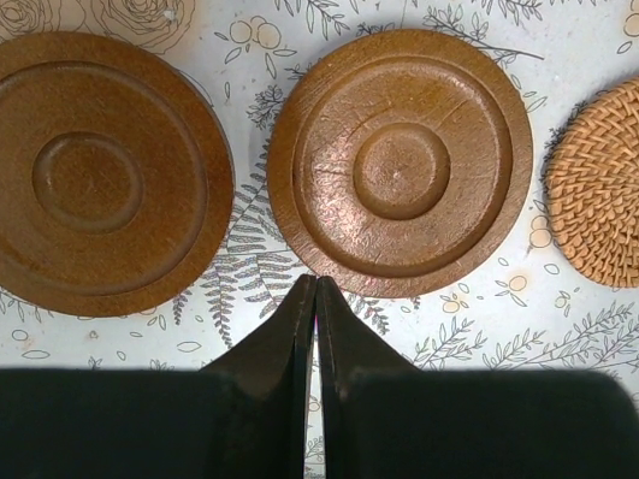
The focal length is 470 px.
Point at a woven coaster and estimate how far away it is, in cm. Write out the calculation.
Location: (628, 164)
Endpoints: (626, 82), (626, 287)
Size in the image = 287 - 82 = 205 px
Actual size ≈ 9.4 cm
Distance from the camera = focal length * actual size / size in the image = 470 * 9.4 / 205 = 21.6 cm
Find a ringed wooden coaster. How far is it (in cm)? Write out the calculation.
Location: (401, 155)
Endpoints: (400, 31), (400, 296)
Size in the image = 296 - 31 = 265 px
Actual size ≈ 10.7 cm
Distance from the camera = focal length * actual size / size in the image = 470 * 10.7 / 265 = 19.0 cm
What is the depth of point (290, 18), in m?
0.175
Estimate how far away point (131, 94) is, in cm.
16.8
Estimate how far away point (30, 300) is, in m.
0.184
